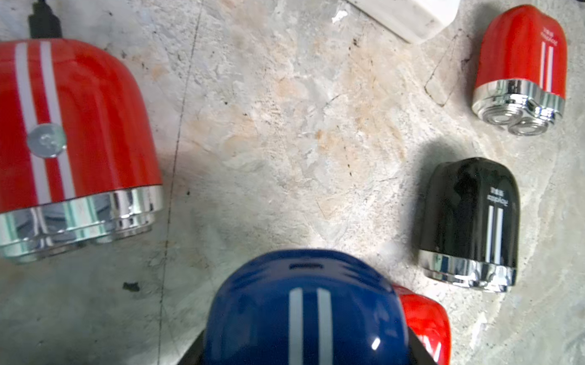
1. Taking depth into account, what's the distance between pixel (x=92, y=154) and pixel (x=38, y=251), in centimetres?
I'd say 3.3 centimetres.
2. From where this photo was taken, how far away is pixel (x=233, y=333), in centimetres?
Approximately 6.3 centimetres.
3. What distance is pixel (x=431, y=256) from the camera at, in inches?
Depth: 5.8 inches.
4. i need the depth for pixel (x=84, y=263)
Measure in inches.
It's 4.8 inches away.
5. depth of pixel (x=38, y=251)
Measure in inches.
Its depth is about 3.7 inches.
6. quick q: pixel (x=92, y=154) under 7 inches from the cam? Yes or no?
yes
